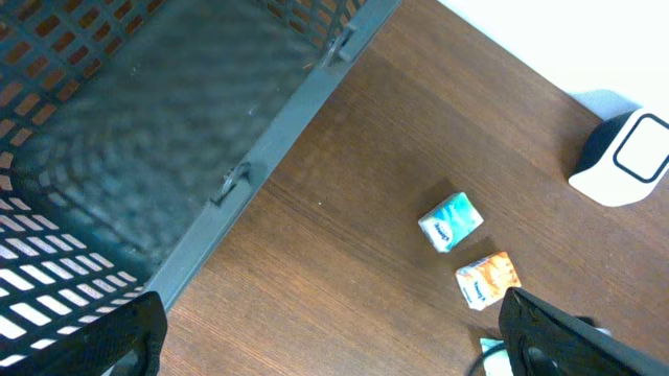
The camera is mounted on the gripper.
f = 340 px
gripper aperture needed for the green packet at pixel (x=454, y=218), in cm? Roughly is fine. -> 5
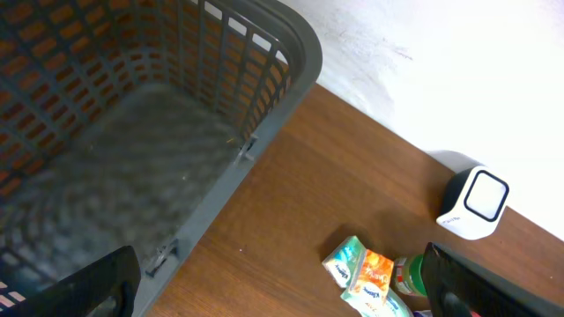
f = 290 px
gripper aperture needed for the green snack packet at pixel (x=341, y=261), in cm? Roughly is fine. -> 4
